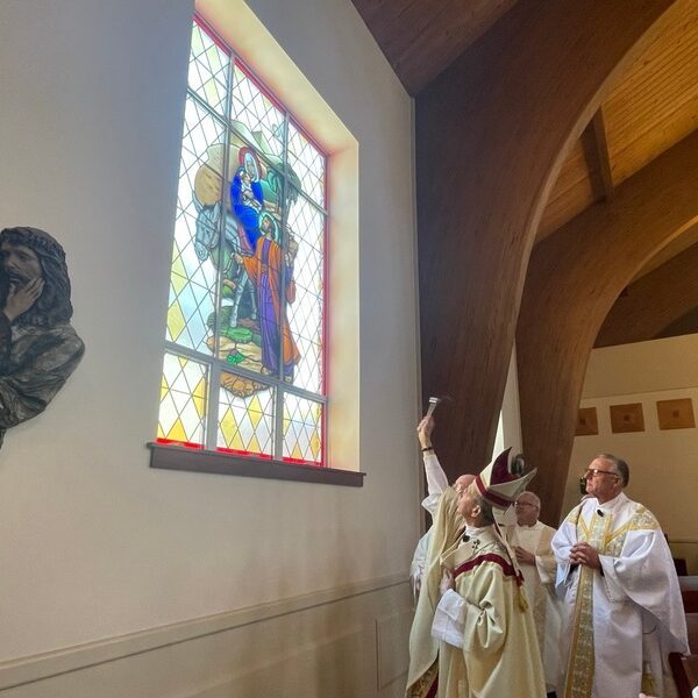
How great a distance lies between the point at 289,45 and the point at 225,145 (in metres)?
0.88

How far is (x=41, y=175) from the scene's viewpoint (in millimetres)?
2072

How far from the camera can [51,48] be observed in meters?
2.17

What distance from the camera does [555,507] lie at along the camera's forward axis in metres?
8.00

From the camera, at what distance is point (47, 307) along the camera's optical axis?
6.35 feet

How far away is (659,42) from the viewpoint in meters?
6.43

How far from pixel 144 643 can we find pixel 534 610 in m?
2.81

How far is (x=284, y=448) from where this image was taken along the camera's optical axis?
3627mm

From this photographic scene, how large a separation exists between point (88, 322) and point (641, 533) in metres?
3.12

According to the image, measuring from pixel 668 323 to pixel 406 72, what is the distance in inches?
342

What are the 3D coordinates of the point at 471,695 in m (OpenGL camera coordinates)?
(0.47, -1.33, -2.51)

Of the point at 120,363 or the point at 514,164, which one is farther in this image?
the point at 514,164

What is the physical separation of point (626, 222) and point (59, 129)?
7.72 meters

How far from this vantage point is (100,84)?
7.73 ft

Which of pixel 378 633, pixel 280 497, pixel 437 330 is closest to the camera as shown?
pixel 280 497

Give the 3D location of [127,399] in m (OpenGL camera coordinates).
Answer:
(-0.78, -0.18, -2.30)

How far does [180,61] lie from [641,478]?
34.4 feet

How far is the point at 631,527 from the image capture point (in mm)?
3744

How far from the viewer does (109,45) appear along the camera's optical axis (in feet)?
7.95

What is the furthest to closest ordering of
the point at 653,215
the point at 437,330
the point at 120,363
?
the point at 653,215
the point at 437,330
the point at 120,363

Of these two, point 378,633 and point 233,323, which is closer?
point 233,323

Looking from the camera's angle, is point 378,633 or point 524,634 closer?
point 524,634

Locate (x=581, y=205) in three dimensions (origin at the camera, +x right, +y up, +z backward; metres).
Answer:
(3.03, 1.88, -8.52)
